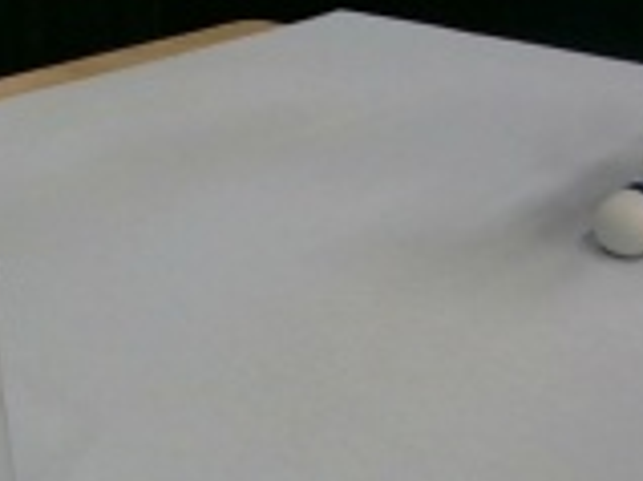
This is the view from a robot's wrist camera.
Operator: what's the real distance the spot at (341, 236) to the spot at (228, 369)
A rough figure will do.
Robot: roughly 110 mm
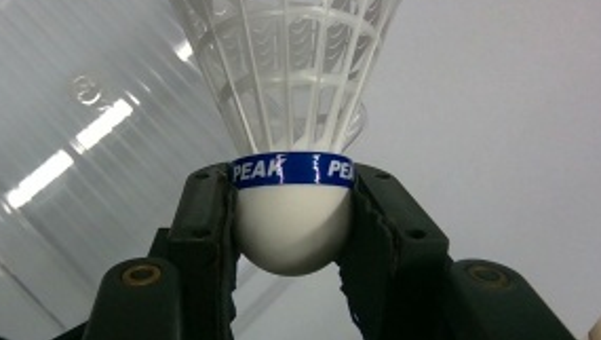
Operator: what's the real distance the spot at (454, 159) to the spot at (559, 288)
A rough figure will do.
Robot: roughly 102 mm
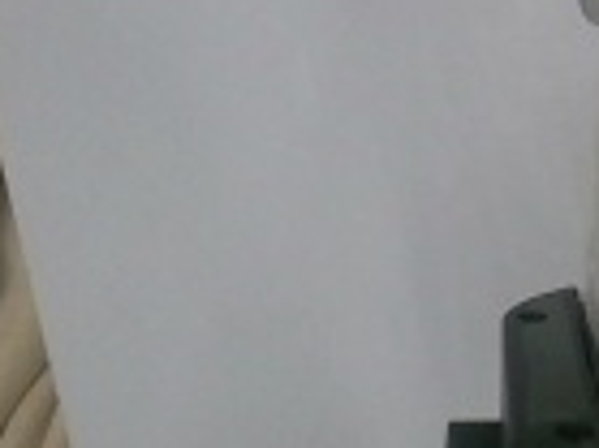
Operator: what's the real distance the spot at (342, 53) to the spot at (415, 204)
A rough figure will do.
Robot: roughly 30 mm
